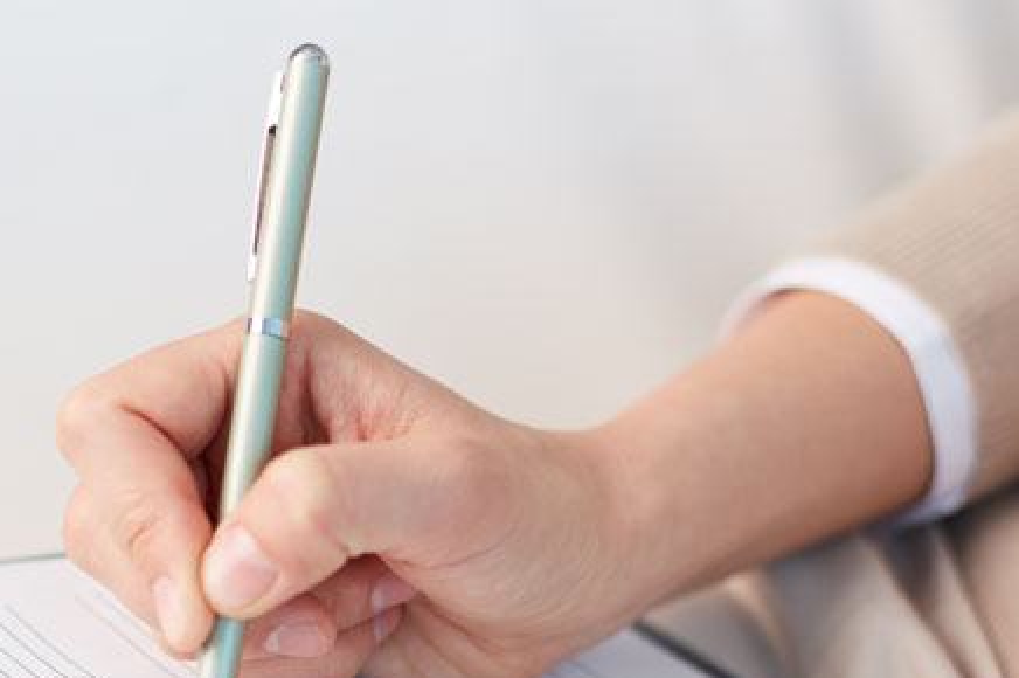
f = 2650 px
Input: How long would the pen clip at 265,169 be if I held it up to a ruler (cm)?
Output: 4 centimeters
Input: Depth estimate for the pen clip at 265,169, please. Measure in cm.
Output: 49 centimeters
